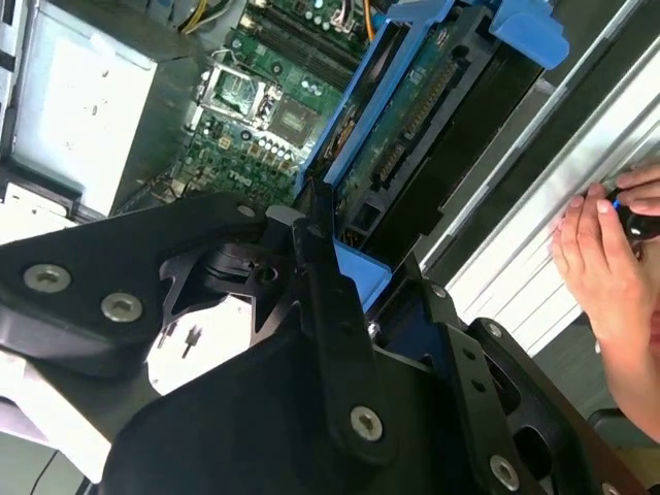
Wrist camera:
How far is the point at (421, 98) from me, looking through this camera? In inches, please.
4.7 in

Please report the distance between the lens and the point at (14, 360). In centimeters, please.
6.3 cm

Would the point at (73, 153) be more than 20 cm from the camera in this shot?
Yes

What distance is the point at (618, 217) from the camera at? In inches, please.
16.6 in

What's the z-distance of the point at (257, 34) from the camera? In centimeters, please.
37.5 cm

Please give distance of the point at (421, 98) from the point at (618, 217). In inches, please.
16.2 in

